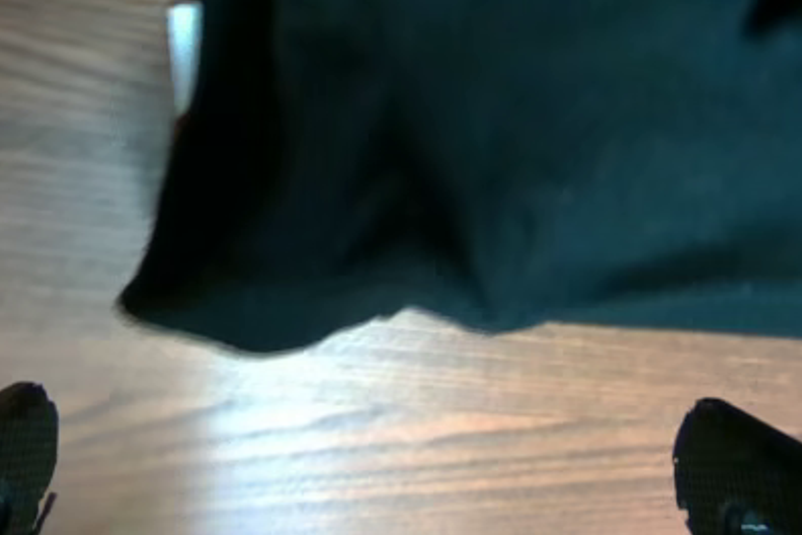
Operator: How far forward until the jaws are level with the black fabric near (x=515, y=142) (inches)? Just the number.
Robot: 2.9
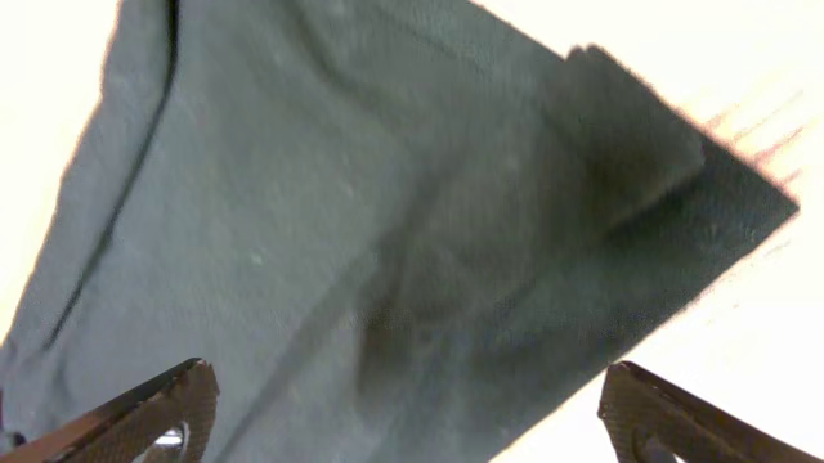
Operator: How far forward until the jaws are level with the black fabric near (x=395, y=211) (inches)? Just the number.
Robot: 3.4
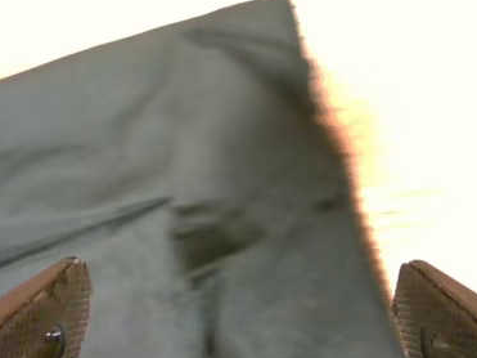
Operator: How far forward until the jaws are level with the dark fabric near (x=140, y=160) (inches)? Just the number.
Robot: 5.9
